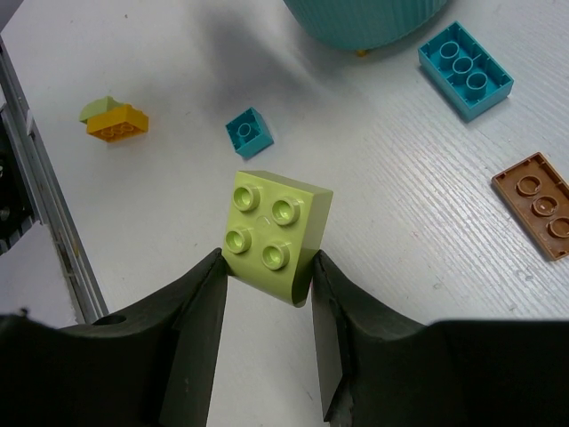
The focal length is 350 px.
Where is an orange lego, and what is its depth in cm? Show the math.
Location: (123, 122)
Edges: (89, 133), (145, 115)
Size in the image = sqrt((145 - 89)**2 + (133 - 115)**2) = 59 px
Physical size ~ 6.9 cm
Depth = focal length * physical size / size in the image = 350 * 6.9 / 59 = 40.9 cm
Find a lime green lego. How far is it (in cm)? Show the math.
Location: (277, 213)
Edges: (227, 224), (318, 248)
Size in the image = sqrt((318 - 227)**2 + (248 - 224)**2) = 94 px
Physical size ~ 3.5 cm
Depth = focal length * physical size / size in the image = 350 * 3.5 / 94 = 13.0 cm
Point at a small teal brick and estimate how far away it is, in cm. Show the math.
Location: (463, 70)
Edges: (436, 36), (493, 105)
Size in the image = sqrt((493 - 436)**2 + (105 - 36)**2) = 89 px
Physical size ~ 6.7 cm
Depth = focal length * physical size / size in the image = 350 * 6.7 / 89 = 26.3 cm
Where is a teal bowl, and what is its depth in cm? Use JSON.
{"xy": [344, 24], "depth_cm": 25.1}
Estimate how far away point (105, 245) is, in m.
0.400
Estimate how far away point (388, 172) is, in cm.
27.6
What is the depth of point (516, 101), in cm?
24.5
